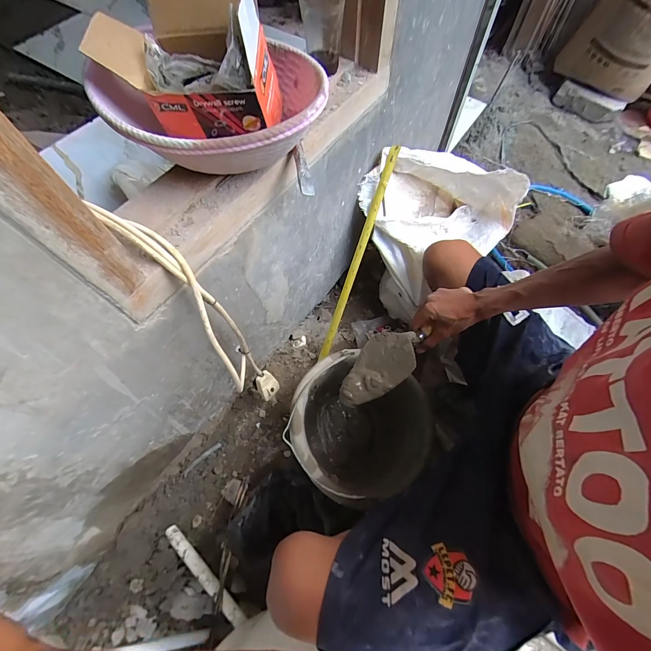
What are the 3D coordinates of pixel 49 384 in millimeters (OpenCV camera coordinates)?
(-257, 55, 299)

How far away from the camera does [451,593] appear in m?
0.340

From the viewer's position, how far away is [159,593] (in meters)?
0.558

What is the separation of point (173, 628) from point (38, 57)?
2.126 m

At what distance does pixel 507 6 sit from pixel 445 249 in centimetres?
121.3

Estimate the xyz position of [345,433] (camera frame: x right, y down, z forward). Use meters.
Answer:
(0.044, 0.237, 0.703)

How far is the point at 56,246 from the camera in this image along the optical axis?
0.245m

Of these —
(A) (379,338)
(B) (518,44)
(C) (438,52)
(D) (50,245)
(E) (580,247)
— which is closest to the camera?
(D) (50,245)

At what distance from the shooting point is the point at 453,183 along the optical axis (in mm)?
710

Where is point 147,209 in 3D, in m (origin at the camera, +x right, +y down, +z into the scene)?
(-0.200, -0.130, 0.361)

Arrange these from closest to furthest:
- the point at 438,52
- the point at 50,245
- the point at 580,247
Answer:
the point at 50,245, the point at 438,52, the point at 580,247

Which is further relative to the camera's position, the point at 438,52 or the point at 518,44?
the point at 518,44

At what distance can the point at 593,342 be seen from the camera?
332 millimetres

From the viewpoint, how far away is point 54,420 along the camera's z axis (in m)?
0.325

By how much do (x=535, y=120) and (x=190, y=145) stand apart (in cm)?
150.8

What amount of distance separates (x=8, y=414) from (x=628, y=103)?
195.3 centimetres

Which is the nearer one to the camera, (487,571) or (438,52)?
(487,571)

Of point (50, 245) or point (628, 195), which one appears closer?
point (50, 245)

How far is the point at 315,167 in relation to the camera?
47.5 cm

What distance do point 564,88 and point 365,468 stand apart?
1604mm

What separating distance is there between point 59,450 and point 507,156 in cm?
150.5

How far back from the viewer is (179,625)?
0.555m

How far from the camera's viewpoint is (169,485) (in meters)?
0.619
